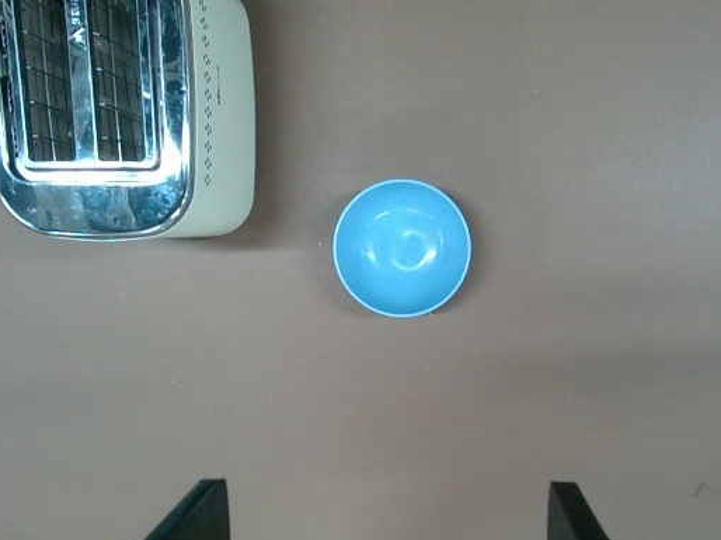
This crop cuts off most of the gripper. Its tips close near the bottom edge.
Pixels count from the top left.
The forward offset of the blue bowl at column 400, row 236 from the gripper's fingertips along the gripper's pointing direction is 41.3cm.
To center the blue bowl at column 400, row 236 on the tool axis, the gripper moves 1.3cm left and 10.2cm up.
